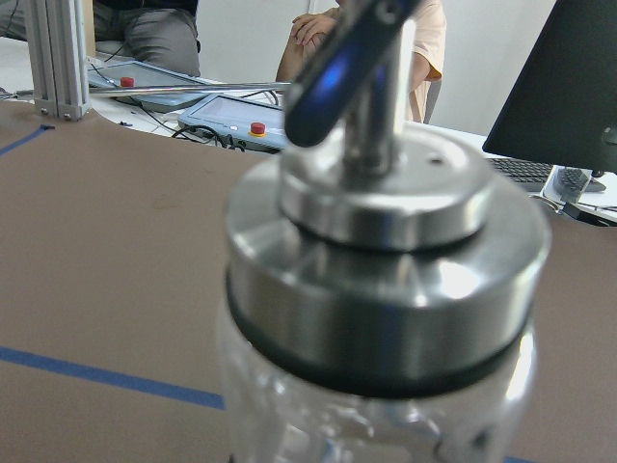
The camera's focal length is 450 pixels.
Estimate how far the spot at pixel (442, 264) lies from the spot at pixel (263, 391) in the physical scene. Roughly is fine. ~123 mm
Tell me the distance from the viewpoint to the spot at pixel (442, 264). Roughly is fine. About 255 mm.
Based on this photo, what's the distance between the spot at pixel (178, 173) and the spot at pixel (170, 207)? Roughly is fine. ~83 mm
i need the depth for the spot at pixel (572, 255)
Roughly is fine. The camera is 547 mm from the spot at pixel (572, 255).
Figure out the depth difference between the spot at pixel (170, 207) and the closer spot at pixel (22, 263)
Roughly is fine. The spot at pixel (170, 207) sits 113 mm further back.
